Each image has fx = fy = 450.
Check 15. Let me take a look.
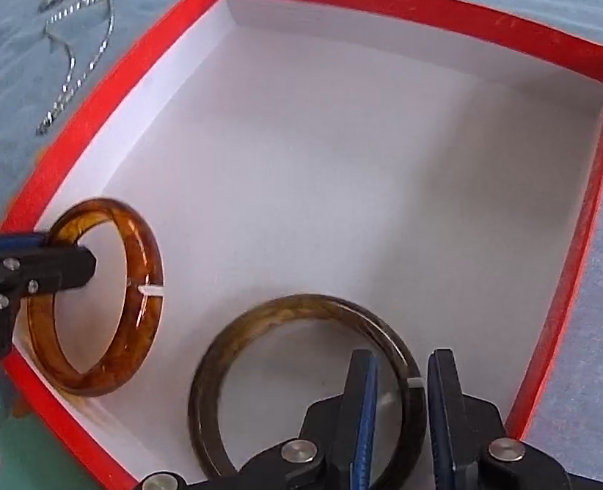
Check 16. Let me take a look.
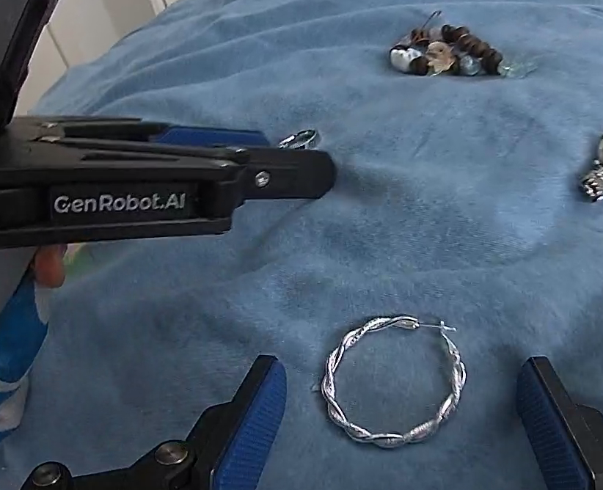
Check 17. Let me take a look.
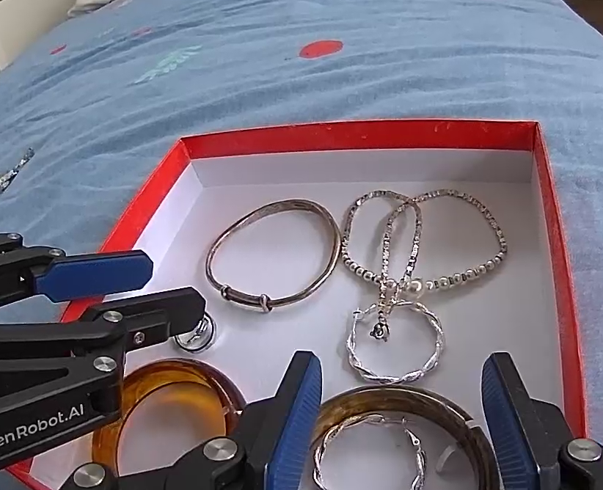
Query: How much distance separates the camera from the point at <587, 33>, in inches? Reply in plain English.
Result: The point at <587, 33> appears at a camera distance of 16.3 in.
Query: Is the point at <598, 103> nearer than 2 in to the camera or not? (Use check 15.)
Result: no
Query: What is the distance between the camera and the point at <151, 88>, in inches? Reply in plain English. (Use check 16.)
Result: The distance from the camera to the point at <151, 88> is 12.7 in.
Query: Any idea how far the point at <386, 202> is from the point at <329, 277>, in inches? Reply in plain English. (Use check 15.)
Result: The distance from the point at <386, 202> to the point at <329, 277> is 1.4 in.
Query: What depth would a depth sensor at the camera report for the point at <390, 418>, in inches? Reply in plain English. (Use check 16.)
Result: The point at <390, 418> has a depth from the camera of 4.3 in.
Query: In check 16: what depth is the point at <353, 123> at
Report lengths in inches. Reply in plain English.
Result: The point at <353, 123> has a depth from the camera of 7.6 in.
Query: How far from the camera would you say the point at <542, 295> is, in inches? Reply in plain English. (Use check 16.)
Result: The point at <542, 295> appears at a camera distance of 4.4 in.
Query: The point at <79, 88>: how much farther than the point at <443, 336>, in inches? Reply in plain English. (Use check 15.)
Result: The distance from the camera to the point at <79, 88> exceeds that to the point at <443, 336> by 4.4 in.
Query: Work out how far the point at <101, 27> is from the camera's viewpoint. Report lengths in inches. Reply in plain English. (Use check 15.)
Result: The z-distance from the camera to the point at <101, 27> is 11.1 in.
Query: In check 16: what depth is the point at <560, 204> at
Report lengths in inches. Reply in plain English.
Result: From where the picture was taken, the point at <560, 204> is about 5.1 in away.
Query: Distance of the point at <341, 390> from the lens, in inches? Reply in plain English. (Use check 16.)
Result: Along the camera's viewing axis, the point at <341, 390> is 4.8 in out.
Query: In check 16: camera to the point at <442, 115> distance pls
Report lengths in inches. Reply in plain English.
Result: The camera sees the point at <442, 115> at a depth of 6.9 in.
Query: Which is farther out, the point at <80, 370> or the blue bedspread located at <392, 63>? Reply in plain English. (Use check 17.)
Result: Between the point at <80, 370> and the blue bedspread located at <392, 63>, the greater distance from the camera belongs to the blue bedspread located at <392, 63>.
